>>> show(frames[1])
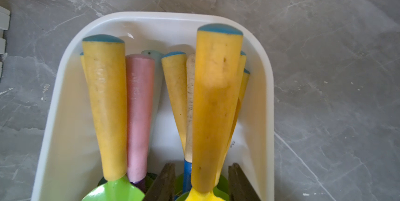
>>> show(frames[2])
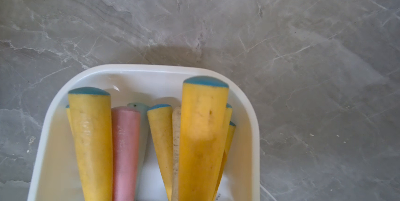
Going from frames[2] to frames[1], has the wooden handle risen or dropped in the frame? Risen.
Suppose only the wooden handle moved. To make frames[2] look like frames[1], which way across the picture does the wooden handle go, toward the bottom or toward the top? Toward the top.
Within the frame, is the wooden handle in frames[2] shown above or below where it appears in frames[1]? Below.
